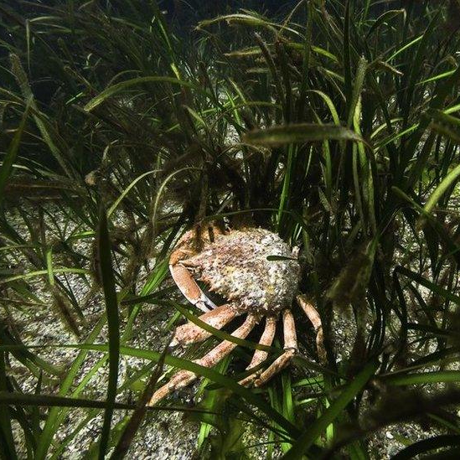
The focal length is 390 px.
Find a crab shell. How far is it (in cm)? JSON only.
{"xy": [249, 270], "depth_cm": 49.8}
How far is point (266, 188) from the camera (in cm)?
54.7
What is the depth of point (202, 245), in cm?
54.4
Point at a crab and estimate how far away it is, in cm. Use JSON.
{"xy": [245, 293], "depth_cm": 48.9}
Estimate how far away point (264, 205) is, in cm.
56.5
